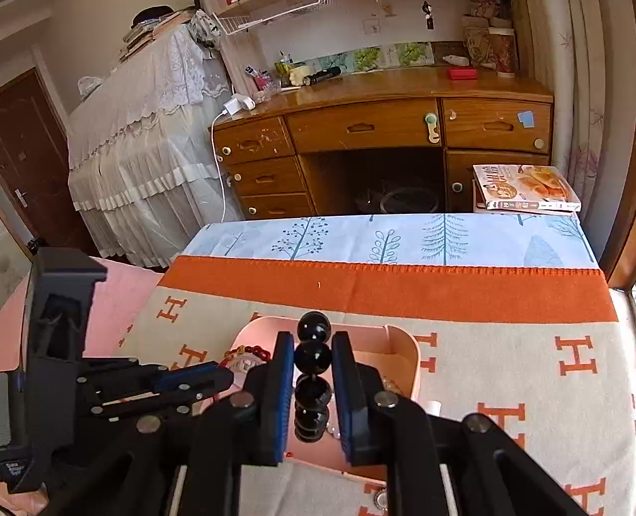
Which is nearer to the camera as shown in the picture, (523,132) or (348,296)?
(348,296)

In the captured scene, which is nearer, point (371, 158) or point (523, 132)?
point (523, 132)

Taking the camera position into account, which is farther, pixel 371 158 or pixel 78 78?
pixel 78 78

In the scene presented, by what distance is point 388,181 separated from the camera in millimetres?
1201

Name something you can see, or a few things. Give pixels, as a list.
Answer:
- black bead bracelet (313, 356)

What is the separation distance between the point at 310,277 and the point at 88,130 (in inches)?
77.78

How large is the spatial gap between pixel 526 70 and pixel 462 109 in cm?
39.2

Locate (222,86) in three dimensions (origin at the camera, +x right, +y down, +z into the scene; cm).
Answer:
(-42.3, -77.2, 116.2)

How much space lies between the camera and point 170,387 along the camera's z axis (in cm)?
17.9

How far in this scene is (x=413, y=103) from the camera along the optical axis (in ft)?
2.478

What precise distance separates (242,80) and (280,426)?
1.433m

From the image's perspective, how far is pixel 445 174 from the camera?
0.879 m

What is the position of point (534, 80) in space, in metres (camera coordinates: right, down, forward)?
(0.694, -0.567, 0.666)

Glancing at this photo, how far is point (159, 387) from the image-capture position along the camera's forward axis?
0.178 m

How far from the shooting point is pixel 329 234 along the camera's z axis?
460mm

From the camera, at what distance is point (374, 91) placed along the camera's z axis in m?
0.823

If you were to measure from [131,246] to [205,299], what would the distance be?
1594 mm

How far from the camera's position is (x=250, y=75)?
46.89 inches
